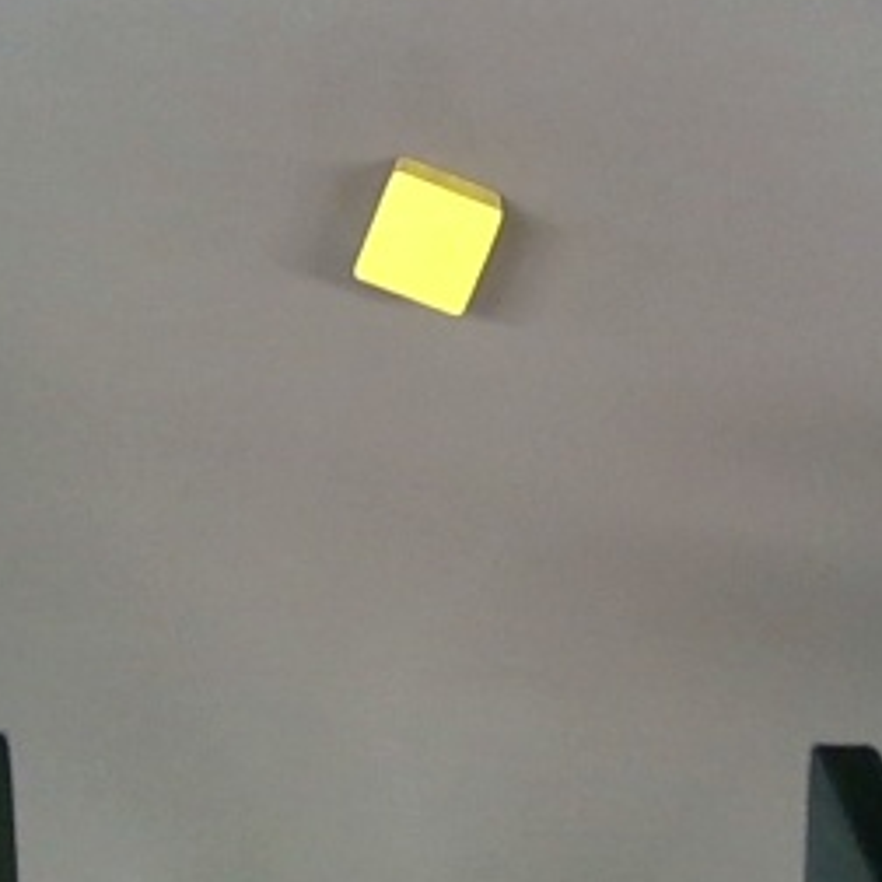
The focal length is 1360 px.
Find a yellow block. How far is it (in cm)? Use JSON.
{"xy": [428, 243], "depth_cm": 57.0}
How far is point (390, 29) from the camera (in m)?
0.600
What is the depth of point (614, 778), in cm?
68.1
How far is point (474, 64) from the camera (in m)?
0.603
